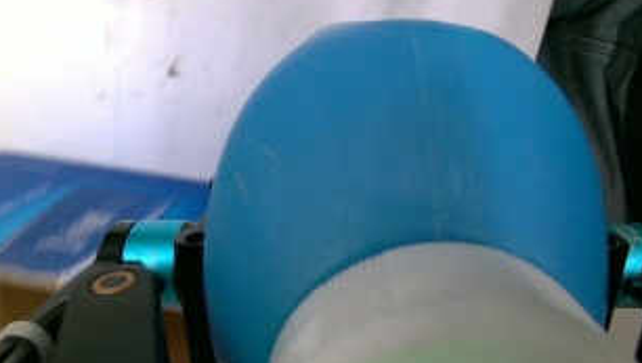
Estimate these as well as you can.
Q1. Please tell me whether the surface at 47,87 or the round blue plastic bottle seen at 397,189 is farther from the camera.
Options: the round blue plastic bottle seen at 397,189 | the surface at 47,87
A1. the surface at 47,87

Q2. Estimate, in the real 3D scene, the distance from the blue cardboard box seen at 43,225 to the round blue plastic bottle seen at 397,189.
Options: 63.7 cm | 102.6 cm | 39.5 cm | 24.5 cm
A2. 24.5 cm

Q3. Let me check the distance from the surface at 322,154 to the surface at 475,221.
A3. 2.9 cm

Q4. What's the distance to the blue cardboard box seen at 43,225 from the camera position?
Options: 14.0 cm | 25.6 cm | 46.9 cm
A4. 25.6 cm

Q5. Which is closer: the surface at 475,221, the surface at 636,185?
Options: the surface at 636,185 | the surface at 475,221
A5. the surface at 475,221

